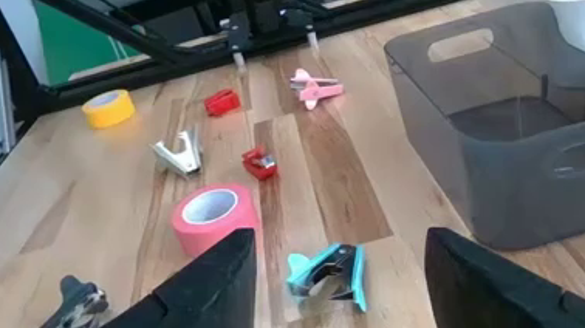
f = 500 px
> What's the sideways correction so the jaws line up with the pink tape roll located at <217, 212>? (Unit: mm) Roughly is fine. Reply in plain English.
75 millimeters to the left to line up with the pink tape roll located at <217, 212>.
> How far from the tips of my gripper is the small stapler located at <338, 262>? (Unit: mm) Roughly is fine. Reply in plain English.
Roughly 201 millimeters.
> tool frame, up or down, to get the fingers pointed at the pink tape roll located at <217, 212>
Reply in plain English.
In the gripper's own frame, pointing straight at the pink tape roll located at <217, 212> requires the gripper to move down.
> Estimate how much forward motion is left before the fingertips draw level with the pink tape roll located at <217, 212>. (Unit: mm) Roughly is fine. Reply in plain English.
The pink tape roll located at <217, 212> is 250 millimeters ahead.
